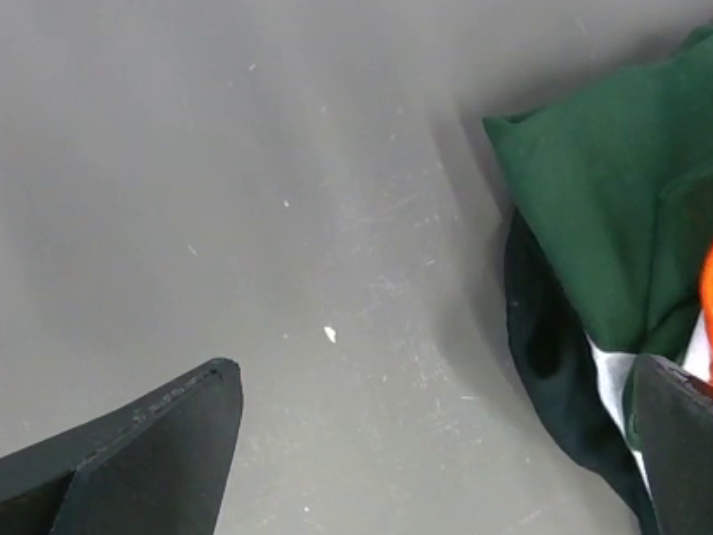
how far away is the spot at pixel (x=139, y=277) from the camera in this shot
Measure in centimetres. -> 24.1 centimeters
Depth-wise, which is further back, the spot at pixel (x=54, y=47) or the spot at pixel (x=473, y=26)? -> the spot at pixel (x=473, y=26)
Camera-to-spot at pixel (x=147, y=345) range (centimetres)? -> 24.4 centimeters
